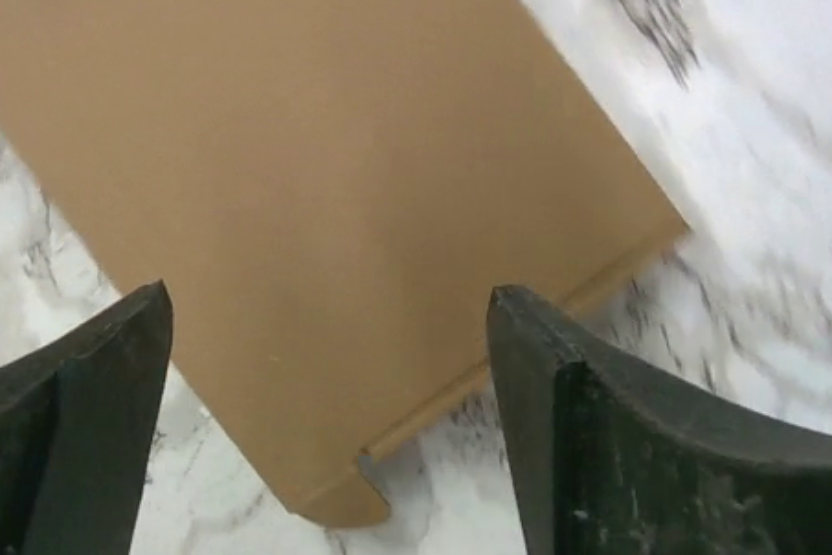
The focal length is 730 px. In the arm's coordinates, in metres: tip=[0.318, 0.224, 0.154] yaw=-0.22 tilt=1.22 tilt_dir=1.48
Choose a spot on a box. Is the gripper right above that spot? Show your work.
Box: at (314, 124)
Where the gripper would land: (428, 351)
Error right in the image ≈ -0.027 m
Error up in the image ≈ 0.070 m
Image right, in the arm's axes = (cos(yaw), sin(yaw)) = (cos(-0.22), sin(-0.22)) = (0.976, -0.218)
Image up, in the arm's axes = (-sin(yaw), cos(yaw)) = (0.218, 0.976)
Move = error right × image right + error up × image up = -0.027 × (0.976, -0.218) + 0.070 × (0.218, 0.976) = (-0.011, 0.074) m
New position = tip + move = (0.318, 0.224) + (-0.011, 0.074) = (0.307, 0.298) m
Distance to move = √((-0.011)² + 0.074²) = 0.075 m
Lined up (within 0.02 m)? 0.075 ≥ 0.02, so no
